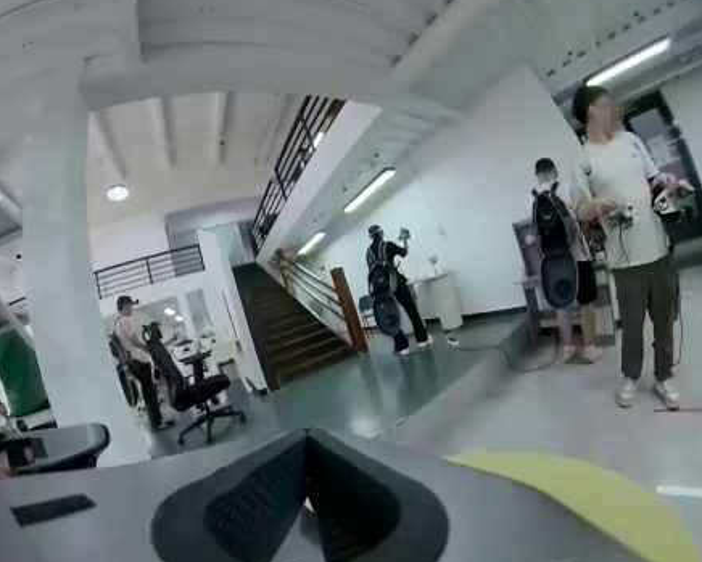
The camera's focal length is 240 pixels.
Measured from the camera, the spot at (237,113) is 5.29 meters away.
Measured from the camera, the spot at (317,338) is 3.61 meters away.
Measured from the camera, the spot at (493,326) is 2.60 meters away.
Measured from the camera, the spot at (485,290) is 3.07 meters away.
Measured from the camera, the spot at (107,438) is 0.13 meters away.
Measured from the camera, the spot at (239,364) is 2.99 meters away.
